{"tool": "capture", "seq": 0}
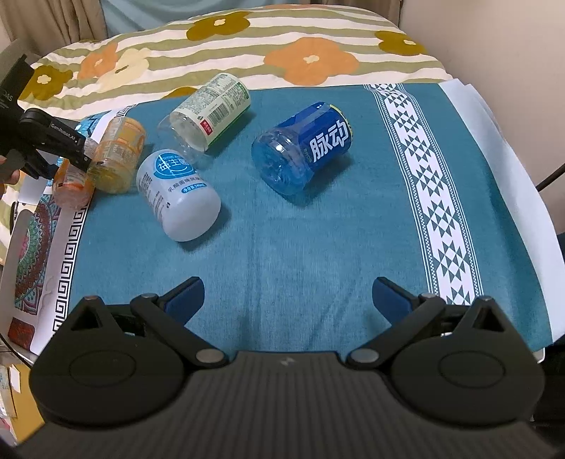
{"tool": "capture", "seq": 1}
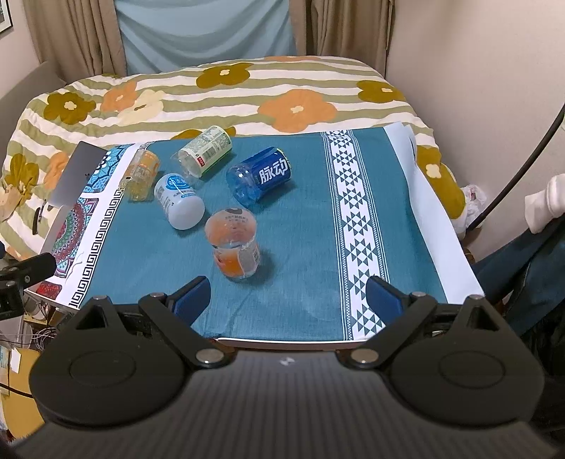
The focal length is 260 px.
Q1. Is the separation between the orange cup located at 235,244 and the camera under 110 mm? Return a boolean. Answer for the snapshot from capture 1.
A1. false

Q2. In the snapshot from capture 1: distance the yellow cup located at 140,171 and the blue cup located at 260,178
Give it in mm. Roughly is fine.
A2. 218 mm

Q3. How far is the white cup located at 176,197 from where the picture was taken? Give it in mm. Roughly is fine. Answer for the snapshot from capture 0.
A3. 201 mm

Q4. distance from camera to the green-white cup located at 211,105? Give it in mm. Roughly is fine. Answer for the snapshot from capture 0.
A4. 261 mm

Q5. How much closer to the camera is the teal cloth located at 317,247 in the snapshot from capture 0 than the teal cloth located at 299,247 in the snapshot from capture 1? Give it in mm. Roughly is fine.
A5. 127 mm

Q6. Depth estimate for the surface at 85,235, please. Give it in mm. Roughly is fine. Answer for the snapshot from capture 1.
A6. 387 mm

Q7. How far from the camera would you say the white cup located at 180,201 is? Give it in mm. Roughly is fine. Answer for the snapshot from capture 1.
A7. 348 mm

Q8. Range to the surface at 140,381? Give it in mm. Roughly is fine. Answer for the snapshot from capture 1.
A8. 42 mm

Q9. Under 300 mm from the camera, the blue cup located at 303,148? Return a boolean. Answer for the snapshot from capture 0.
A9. true

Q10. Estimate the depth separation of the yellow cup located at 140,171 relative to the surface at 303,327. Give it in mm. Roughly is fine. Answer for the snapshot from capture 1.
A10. 102 mm

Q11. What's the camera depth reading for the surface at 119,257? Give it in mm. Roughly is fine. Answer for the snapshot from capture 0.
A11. 242 mm

